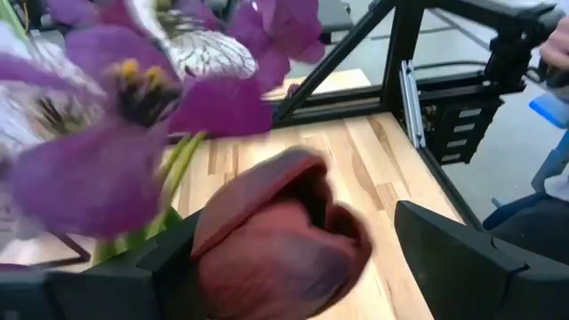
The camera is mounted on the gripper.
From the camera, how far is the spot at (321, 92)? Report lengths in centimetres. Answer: 64.2 cm
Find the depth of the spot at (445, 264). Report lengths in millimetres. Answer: 78 mm
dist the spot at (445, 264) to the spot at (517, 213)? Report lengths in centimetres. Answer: 85.0 cm
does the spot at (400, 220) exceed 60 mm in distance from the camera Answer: yes
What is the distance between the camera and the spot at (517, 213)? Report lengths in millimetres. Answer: 724 mm
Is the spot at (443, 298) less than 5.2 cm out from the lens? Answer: no
